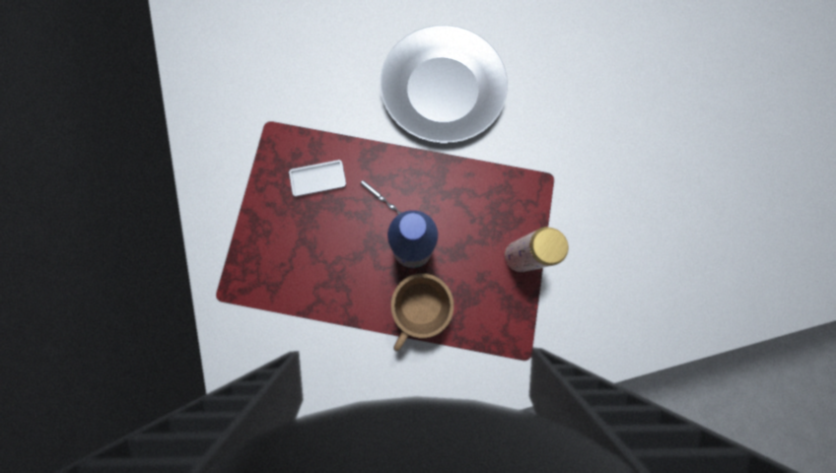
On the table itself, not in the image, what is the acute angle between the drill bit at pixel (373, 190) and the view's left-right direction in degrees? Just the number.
39
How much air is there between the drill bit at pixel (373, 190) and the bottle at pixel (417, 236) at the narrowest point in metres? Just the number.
0.024
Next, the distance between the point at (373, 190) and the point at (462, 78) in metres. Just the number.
0.273
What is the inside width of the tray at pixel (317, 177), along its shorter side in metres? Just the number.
0.043
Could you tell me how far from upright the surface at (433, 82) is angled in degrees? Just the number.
90
